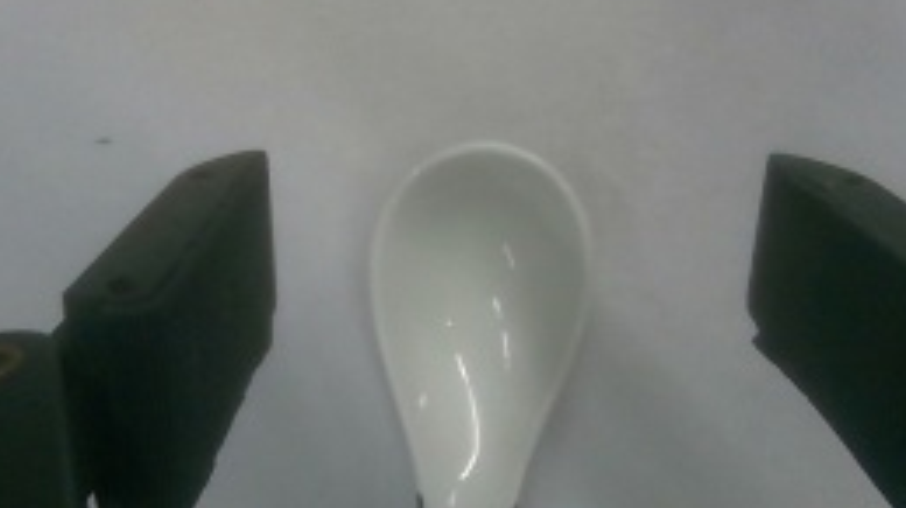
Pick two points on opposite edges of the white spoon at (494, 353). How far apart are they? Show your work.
Physical size ≈ 4.0 cm
Opposite edges: (383, 353), (575, 353)
Size in the image = 575 - 383 = 192 px
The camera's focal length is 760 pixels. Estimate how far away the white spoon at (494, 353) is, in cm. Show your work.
Depth = focal length · physical size / size in the image = 760 · 4.0 / 192 = 15.8 cm
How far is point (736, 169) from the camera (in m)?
0.166
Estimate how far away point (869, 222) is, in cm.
7.9
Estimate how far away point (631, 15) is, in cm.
17.1
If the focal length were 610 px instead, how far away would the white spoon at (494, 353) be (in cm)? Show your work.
Depth = focal length · physical size / size in the image = 610 · 4.0 / 192 = 12.7 cm
